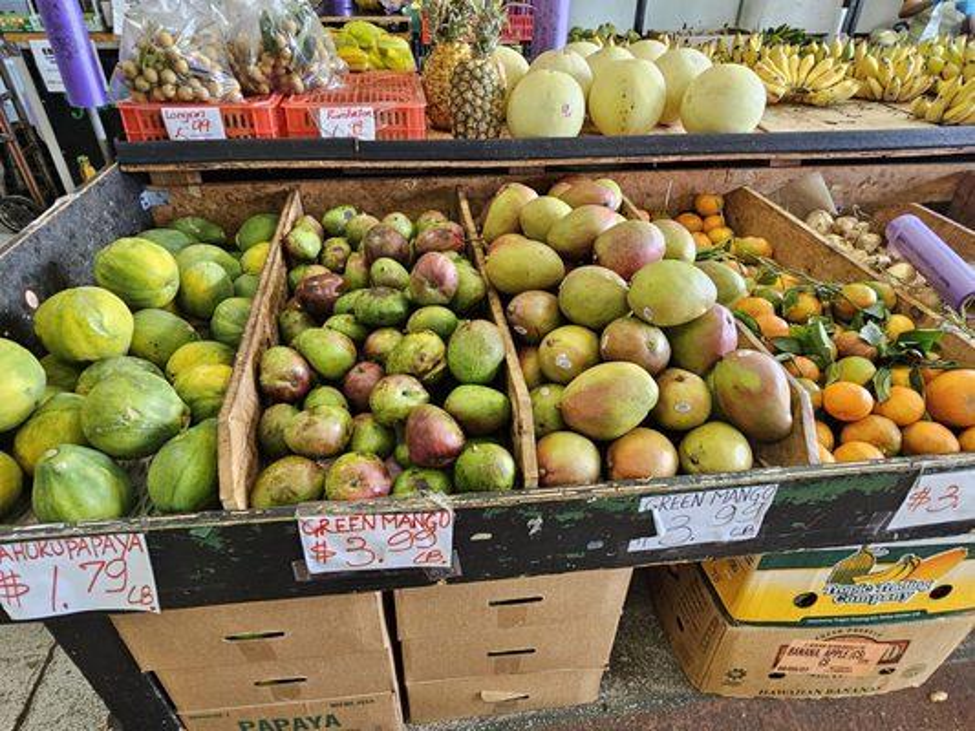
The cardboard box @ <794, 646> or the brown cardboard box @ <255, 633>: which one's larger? cardboard box
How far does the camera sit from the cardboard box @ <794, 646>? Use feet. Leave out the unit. 4.5
